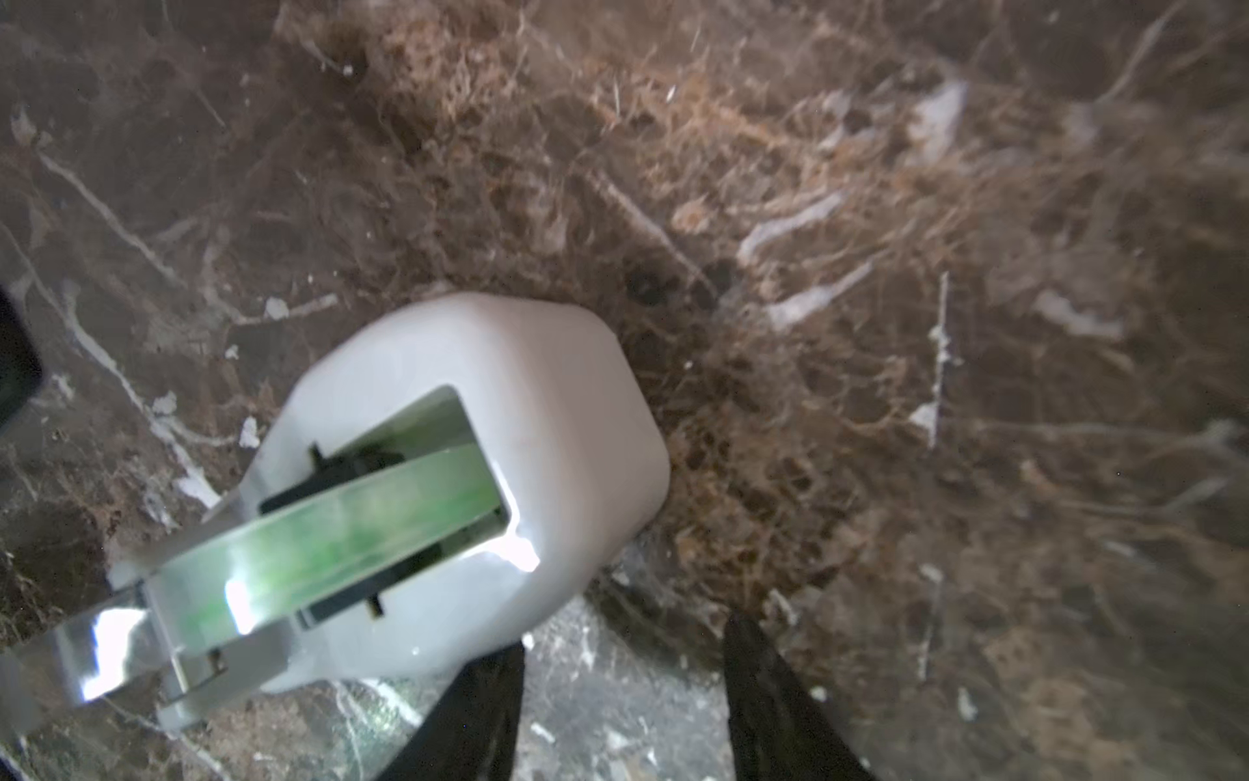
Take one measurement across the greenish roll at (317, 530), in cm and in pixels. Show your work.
Real size ~ 1.4 cm
Edges: (304, 499), (343, 588)
Size in the image = sqrt((343 - 304)**2 + (588 - 499)**2) = 97 px
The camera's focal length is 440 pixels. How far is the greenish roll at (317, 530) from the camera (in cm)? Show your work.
Distance from the camera = focal length * real size / size in the image = 440 * 1.4 / 97 = 6.4 cm
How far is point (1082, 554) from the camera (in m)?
0.09
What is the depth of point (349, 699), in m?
0.14
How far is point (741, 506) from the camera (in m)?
0.10
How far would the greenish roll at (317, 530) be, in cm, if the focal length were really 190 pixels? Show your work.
Distance from the camera = focal length * real size / size in the image = 190 * 1.4 / 97 = 2.7 cm
